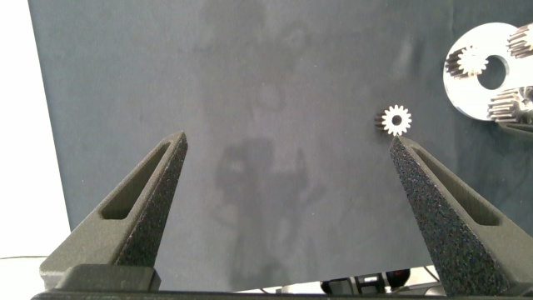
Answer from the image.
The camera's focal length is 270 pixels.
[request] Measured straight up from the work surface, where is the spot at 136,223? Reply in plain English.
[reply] Measured up from the work surface, the spot at 136,223 is at 31.8 centimetres.
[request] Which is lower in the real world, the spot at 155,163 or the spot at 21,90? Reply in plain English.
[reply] The one that's lower is the spot at 21,90.
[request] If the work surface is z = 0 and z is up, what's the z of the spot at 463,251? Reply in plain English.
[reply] Measured up from the work surface, the spot at 463,251 is at 32.0 centimetres.
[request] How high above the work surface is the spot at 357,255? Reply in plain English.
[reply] Measured up from the work surface, the spot at 357,255 is at 0.0 centimetres.
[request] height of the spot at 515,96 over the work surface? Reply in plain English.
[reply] The spot at 515,96 is 3.1 centimetres above the work surface.
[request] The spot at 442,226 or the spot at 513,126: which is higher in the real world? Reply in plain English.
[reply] Of the spot at 442,226 and the spot at 513,126, the spot at 442,226 is higher.
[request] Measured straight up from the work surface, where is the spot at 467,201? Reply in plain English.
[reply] Measured up from the work surface, the spot at 467,201 is at 31.1 centimetres.
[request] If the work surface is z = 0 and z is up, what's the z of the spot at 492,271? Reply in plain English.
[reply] The spot at 492,271 is 33.1 centimetres above the work surface.
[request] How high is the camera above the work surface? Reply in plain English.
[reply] The camera is 39.3 centimetres above the work surface.
